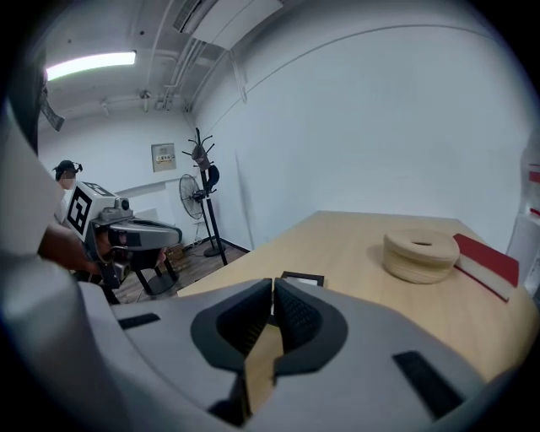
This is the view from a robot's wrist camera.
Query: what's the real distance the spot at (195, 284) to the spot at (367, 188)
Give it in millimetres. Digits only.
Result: 1047
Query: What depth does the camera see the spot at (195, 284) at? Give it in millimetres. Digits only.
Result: 348
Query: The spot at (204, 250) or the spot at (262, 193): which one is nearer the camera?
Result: spot at (262, 193)
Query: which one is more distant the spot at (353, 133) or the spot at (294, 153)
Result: spot at (294, 153)
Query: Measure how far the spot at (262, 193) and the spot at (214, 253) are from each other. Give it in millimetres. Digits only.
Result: 1524
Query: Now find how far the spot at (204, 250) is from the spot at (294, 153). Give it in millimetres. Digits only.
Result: 2461
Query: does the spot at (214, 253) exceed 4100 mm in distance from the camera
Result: no
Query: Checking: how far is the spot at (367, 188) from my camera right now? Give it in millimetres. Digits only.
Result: 726
